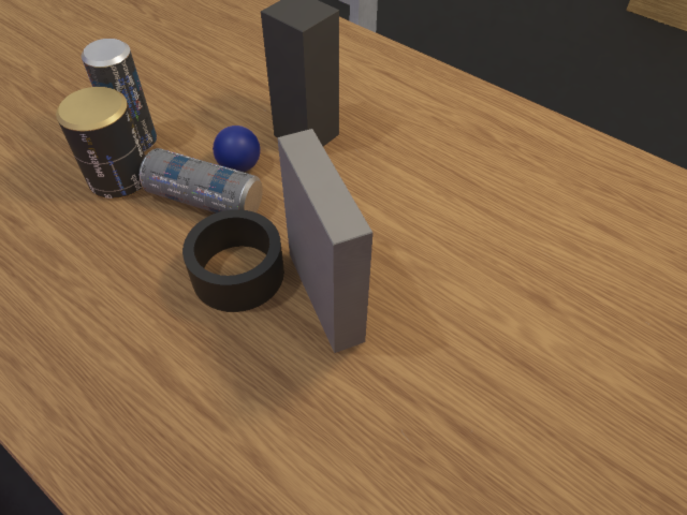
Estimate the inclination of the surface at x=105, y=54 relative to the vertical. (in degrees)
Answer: About 90 deg.
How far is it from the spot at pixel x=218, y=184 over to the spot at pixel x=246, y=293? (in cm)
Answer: About 14 centimetres.
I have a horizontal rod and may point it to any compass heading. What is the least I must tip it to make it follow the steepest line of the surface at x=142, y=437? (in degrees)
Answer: About 0 deg.
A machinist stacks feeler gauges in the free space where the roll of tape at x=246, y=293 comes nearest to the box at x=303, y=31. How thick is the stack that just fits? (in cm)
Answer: About 15 centimetres.
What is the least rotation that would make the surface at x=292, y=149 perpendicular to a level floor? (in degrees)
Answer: About 89 deg.
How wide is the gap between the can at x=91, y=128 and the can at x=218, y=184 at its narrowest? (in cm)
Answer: About 1 centimetre.
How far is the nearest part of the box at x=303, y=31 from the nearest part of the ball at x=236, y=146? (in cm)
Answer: About 4 centimetres.
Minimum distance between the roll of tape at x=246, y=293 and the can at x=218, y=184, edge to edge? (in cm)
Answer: About 1 centimetre.
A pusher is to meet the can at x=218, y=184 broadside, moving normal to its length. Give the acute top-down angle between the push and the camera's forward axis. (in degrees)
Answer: About 21 deg.
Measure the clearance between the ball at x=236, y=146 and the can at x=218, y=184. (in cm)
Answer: About 1 centimetre.
